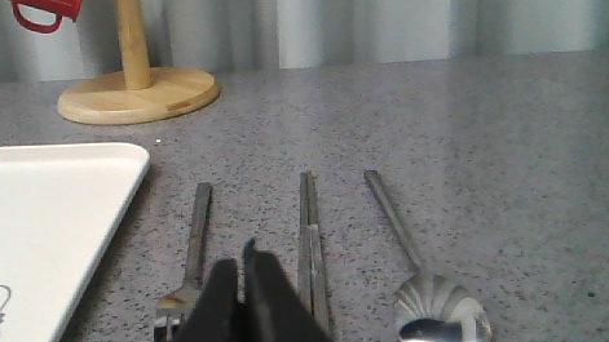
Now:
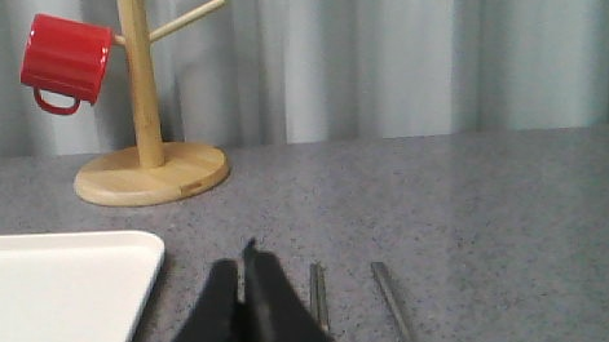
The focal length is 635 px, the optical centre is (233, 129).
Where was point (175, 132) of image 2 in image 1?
[163, 58]
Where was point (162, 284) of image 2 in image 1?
[145, 192]
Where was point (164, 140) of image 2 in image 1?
[152, 64]
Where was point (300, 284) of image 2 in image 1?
[290, 191]
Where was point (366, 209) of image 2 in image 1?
[360, 125]
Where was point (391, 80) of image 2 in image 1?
[388, 3]
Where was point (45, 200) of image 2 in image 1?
[27, 121]
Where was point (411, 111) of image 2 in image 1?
[408, 36]
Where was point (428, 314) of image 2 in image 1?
[423, 215]
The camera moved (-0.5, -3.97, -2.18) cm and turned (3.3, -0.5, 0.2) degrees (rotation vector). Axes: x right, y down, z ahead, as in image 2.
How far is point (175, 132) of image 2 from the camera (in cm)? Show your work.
Match in image 1: (163, 58)
Lens distortion: small
Without the rotation = (163, 58) rotated by (-3.3, 0.5, -0.2) degrees = (169, 95)
Parallax in y = 95 − 132 = -37 px
Pixels from centre = 95 − 129 = -34 px
Depth = (focal length × move down − pixels from centre × move ahead) / parallax = (635 × (-3.97) − (-34) × (-2.18)) / (-37) = (-2520.95 − 74.12) / (-37) = -2595.07 / (-37) = 70.1 cm
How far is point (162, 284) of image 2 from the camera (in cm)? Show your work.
Match in image 1: (145, 192)
Lens distortion: small
Without the rotation = (145, 192) rotated by (-3.3, 0.5, -0.2) degrees = (150, 229)
Parallax in y = 229 − 284 = -55 px
Pixels from centre = 229 − 129 = 100 px
Depth = (focal length × move down − pixels from centre × move ahead) / parallax = (635 × (-3.97) − 100 × (-2.18)) / (-55) = (-2520.95 − (-218)) / (-55) = -2302.95 / (-55) = 41.9 cm
